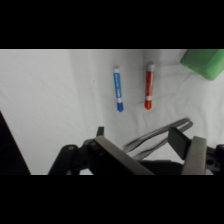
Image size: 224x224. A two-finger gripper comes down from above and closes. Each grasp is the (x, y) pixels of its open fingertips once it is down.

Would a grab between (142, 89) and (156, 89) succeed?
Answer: Yes

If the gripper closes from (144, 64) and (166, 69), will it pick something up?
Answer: No

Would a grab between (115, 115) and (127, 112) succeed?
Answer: No

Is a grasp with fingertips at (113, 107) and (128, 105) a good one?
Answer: No

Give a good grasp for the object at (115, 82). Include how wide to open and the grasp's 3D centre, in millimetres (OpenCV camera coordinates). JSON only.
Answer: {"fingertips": [[112, 91], [124, 89]], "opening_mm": 38, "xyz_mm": [18, -66, 351]}

